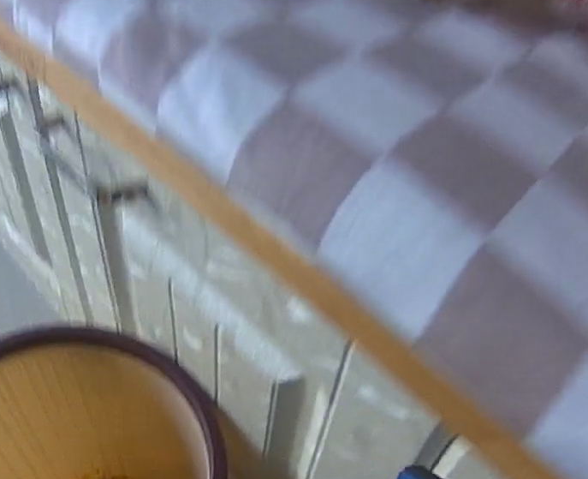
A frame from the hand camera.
In camera coordinates, point [48, 146] has a depth of 423 millimeters.
The vector from point [353, 358] to point [510, 440] has a length of 124 millimeters.
From the camera's viewpoint, the farther of point [510, 440] and point [353, 358] is point [353, 358].
Point [116, 468] has a depth from the camera of 605 millimeters.
Depth comparison of point [501, 344] and point [341, 399]: the farther is point [341, 399].
Seen from the camera, point [571, 454] lies at a depth of 149 millimeters.
